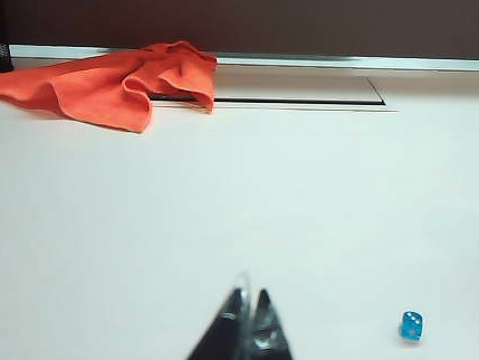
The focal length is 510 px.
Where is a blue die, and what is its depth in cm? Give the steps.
Location: (411, 329)
Opposite edges: (408, 339), (415, 312)
Size in the image = sqrt((415 - 408)**2 + (339 - 312)**2) = 28 px
True size ~ 1.6 cm
Depth = focal length * true size / size in the image = 510 * 1.6 / 28 = 29.1 cm
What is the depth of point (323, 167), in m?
0.490
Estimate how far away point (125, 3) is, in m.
0.667
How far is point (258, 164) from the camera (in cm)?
48.6
